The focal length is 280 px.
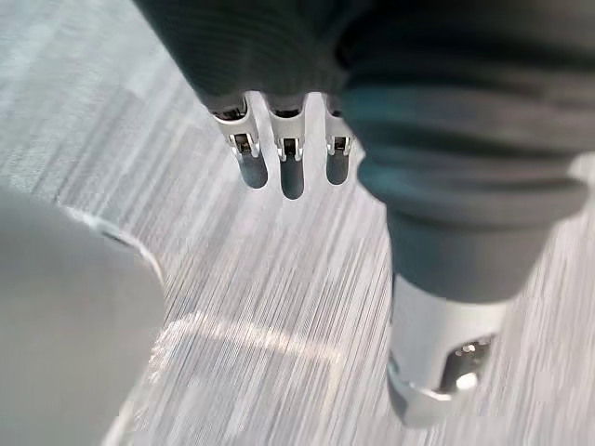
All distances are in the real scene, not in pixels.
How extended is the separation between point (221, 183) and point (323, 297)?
0.334 metres

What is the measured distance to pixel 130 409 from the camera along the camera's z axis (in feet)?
1.496

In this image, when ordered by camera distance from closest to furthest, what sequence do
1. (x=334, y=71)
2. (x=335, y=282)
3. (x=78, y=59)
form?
(x=334, y=71) < (x=78, y=59) < (x=335, y=282)

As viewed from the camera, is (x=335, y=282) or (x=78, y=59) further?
(x=335, y=282)

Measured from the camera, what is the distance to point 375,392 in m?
0.714

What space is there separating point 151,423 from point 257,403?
0.188m

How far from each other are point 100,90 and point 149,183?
0.156 meters

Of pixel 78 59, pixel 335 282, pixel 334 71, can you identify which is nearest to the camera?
pixel 334 71

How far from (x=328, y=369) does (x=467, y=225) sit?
67.9cm

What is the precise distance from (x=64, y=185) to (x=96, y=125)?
0.339 ft

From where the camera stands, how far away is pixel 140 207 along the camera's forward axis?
46.7 cm

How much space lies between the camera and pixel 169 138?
1.609 ft

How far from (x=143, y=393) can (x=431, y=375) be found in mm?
554

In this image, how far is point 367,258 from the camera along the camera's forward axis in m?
0.706

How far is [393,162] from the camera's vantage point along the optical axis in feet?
0.208

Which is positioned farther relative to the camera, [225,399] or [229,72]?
[225,399]

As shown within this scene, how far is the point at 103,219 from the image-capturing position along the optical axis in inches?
17.42

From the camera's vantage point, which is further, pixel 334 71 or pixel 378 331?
pixel 378 331

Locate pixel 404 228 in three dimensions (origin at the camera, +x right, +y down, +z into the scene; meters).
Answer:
(0.022, -0.001, 0.064)

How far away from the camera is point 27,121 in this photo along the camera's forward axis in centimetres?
39.9

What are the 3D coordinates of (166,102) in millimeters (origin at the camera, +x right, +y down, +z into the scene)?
(-241, -222, 488)

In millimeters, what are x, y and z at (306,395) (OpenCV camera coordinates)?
(0, 361, 618)

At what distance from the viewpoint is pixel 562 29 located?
0.150 ft
